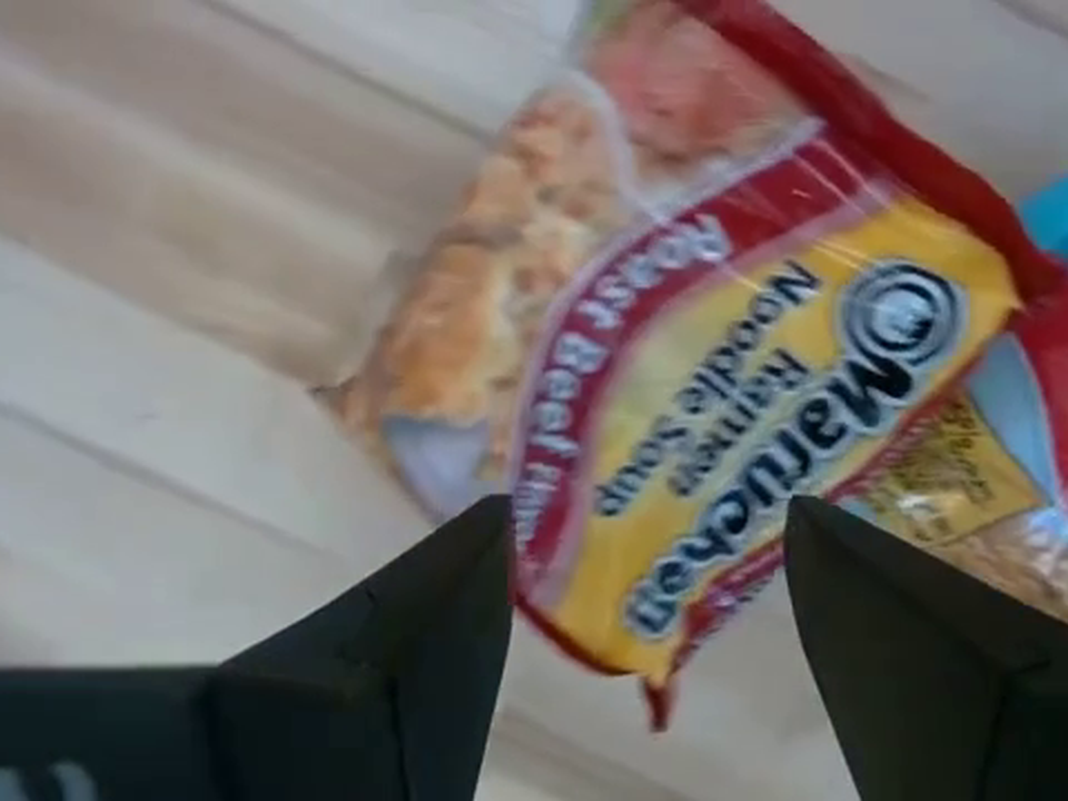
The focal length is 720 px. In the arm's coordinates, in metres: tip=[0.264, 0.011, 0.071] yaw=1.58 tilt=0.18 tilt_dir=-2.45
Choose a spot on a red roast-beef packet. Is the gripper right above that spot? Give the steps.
Red roast-beef packet: at (713, 423)
Going straight down, the gripper lands at: (662, 452)
Error right in the image ≈ 0.010 m
Error up in the image ≈ 0.006 m
Image right, in the arm's axes = (cos(yaw), sin(yaw)) = (cos(1.58), sin(1.58)) = (-0.009, 1.000)
Image up, in the arm's axes = (-sin(yaw), cos(yaw)) = (-1.000, -0.009)
Move = error right × image right + error up × image up = 0.010 × (-0.009, 1.000) + 0.006 × (-1.000, -0.009) = (-0.006, 0.010) m
New position = tip + move = (0.264, 0.011) + (-0.006, 0.010) = (0.258, 0.021) m
Length of the move = √((-0.006)² + 0.010²) = 0.012 m
Lined up (within 0.02 m)? 0.012 < 0.02, so yes
